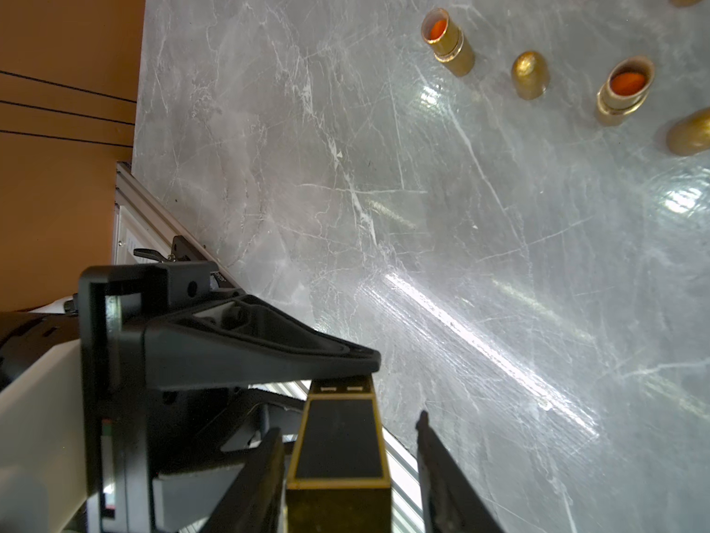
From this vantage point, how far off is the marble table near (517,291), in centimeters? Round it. approximately 23 centimeters
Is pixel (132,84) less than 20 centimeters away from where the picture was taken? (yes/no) no
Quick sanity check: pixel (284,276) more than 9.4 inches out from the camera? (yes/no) yes
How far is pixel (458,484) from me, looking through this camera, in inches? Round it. approximately 3 inches
